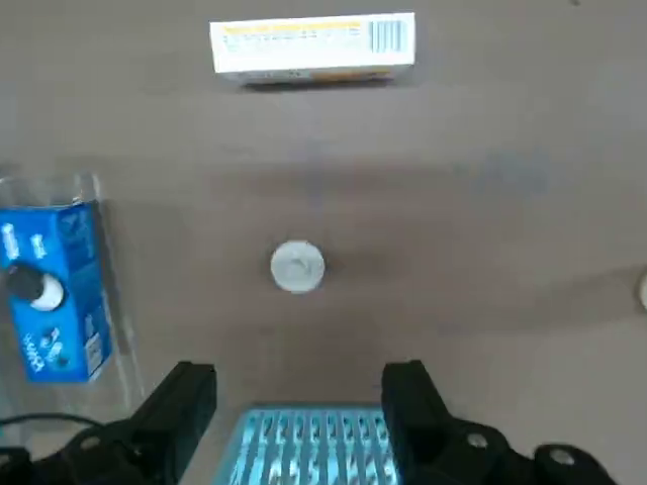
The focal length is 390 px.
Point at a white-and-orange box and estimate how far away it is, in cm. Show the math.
Location: (312, 46)
Endpoints: (212, 57), (415, 46)
Size in pixels = √((415 − 212)² + (57 − 46)²) = 203 px
Real size ≈ 15.7 cm
Depth = focal length × real size / size in pixels = 390 × 15.7 / 203 = 30.2 cm
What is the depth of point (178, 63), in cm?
39.0
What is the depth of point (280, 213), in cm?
43.2
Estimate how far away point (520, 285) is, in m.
0.456
